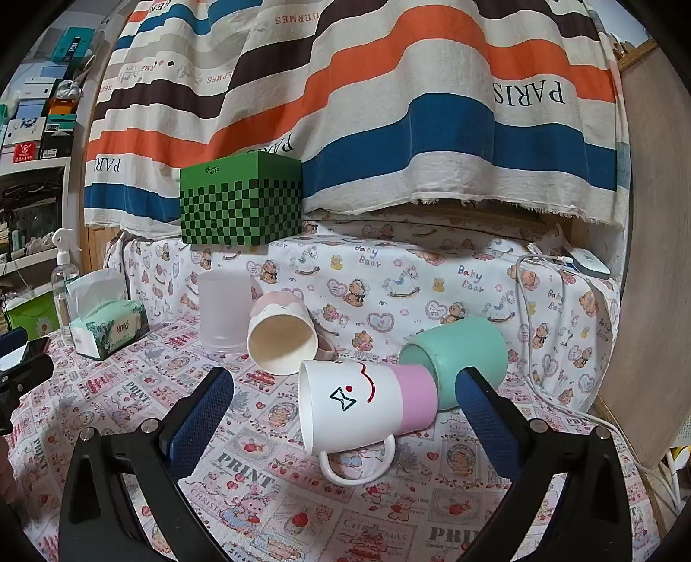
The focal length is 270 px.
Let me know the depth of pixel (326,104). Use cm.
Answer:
33.9 cm
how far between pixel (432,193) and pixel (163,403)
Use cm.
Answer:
35.4 cm
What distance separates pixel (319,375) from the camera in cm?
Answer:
18.5 cm
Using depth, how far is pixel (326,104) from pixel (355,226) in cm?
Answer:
21.1 cm
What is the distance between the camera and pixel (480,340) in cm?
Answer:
23.6 cm
